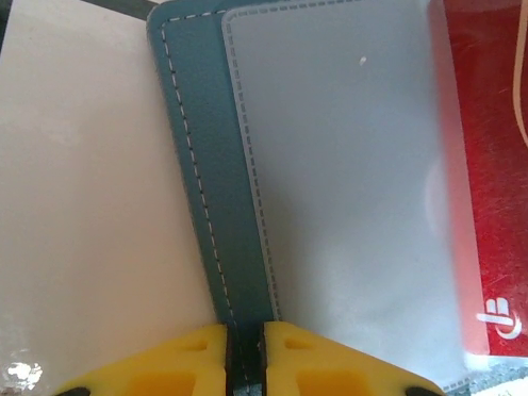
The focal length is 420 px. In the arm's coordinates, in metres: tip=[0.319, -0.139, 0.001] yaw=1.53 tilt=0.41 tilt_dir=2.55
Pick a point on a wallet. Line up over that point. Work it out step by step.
Wallet: pixel (308, 89)
Where the gripper would land: (247, 341)
Error right in the picture: about 0.013 m
Error up in the picture: about 0.055 m
Picture right, in the arm's axes = (cos(yaw), sin(yaw)) = (cos(1.53), sin(1.53)) = (0.041, 0.999)
Picture up, in the arm's axes = (-sin(yaw), cos(yaw)) = (-0.999, 0.041)
Move = error right * picture right + error up * picture up = 0.013 * (0.041, 0.999) + 0.055 * (-0.999, 0.041) = (-0.054, 0.015) m
Goal = tip + move = (0.319, -0.139) + (-0.054, 0.015) = (0.265, -0.124) m
Distance to move = sqrt((-0.054)^2 + 0.015^2) = 0.056 m
Lined up before the move (within 0.02 m)? 0.056 >= 0.02, so no
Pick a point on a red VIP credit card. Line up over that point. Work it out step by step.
Red VIP credit card: pixel (515, 26)
Where the gripper would land: (247, 341)
Error right in the picture: about 0.056 m
Error up in the picture: about 0.068 m
Picture right, in the arm's axes = (cos(yaw), sin(yaw)) = (cos(1.53), sin(1.53)) = (0.041, 0.999)
Picture up, in the arm's axes = (-sin(yaw), cos(yaw)) = (-0.999, 0.041)
Move = error right * picture right + error up * picture up = 0.056 * (0.041, 0.999) + 0.068 * (-0.999, 0.041) = (-0.066, 0.059) m
Goal = tip + move = (0.319, -0.139) + (-0.066, 0.059) = (0.253, -0.080) m
Distance to move = sqrt((-0.066)^2 + 0.059^2) = 0.089 m
Lined up before the move (within 0.02 m)? 0.089 >= 0.02, so no
